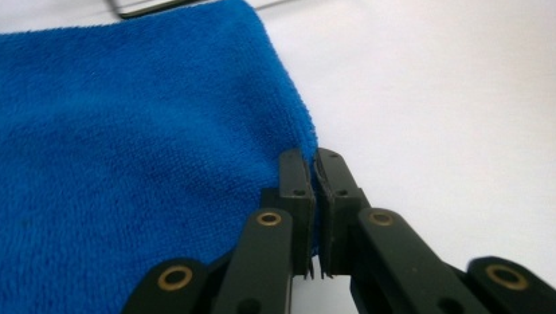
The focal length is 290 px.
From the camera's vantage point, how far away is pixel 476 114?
0.602 feet

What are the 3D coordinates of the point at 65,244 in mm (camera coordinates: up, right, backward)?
(-31, -76, -103)

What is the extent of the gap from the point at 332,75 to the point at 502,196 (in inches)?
4.67

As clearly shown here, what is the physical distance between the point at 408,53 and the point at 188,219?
0.600 ft

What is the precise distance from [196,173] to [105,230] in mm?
39

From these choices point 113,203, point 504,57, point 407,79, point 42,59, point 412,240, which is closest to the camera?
point 412,240

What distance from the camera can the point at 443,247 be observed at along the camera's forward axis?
14.2 cm

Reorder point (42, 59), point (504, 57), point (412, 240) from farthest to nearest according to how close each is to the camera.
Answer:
point (504, 57)
point (42, 59)
point (412, 240)

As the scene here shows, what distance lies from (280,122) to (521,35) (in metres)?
0.229

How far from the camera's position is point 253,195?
0.119 m

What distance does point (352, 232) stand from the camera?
7.5cm

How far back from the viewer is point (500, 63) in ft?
0.684

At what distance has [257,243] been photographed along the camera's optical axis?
6.4 centimetres

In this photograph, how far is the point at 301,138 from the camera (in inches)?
4.49

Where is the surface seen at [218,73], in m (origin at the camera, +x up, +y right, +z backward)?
(0.047, -0.034, -0.164)

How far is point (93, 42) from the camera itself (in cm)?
16.7

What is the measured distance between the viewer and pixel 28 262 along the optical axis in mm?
97

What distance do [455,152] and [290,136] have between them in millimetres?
111

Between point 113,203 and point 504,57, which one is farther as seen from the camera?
point 504,57

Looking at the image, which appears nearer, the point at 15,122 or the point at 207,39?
the point at 15,122

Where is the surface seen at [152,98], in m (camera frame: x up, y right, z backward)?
(0.031, -0.067, -0.155)

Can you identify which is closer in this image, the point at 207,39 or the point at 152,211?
the point at 152,211
